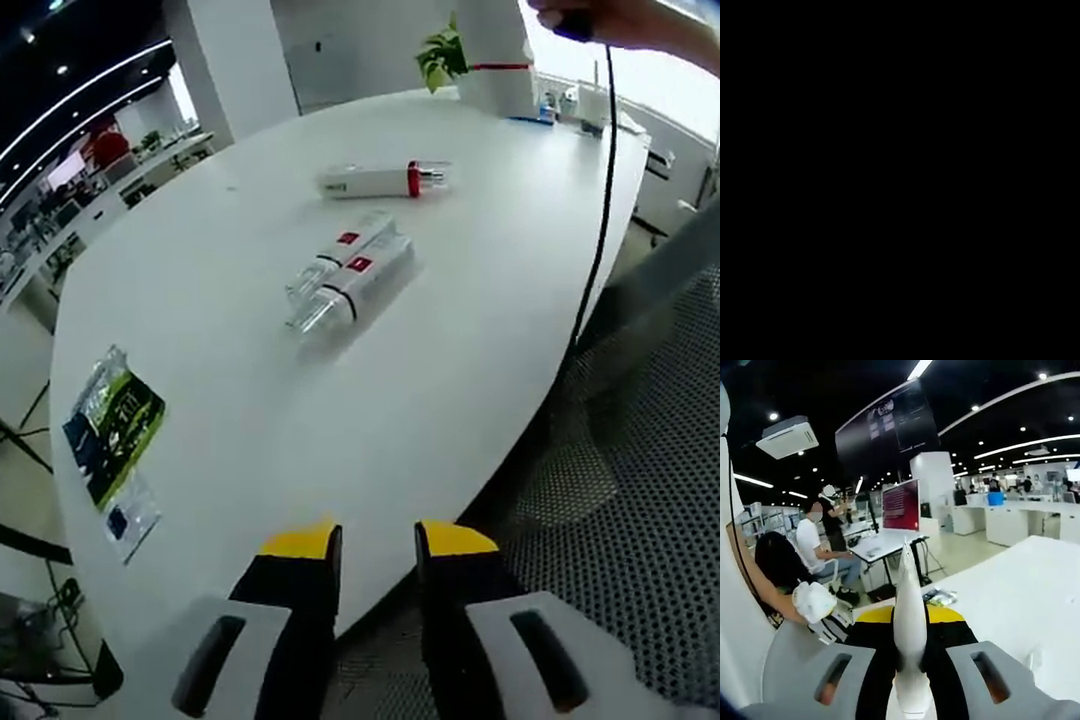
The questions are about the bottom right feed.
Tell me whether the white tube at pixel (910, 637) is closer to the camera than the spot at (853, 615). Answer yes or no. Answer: yes
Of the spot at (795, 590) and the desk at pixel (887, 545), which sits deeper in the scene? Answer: the desk at pixel (887, 545)
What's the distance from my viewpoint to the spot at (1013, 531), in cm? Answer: approx. 223.3 cm
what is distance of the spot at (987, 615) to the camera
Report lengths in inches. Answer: approx. 14.1 in
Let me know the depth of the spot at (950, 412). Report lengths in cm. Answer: approx. 227.0 cm
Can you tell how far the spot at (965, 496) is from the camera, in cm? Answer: approx. 329.7 cm
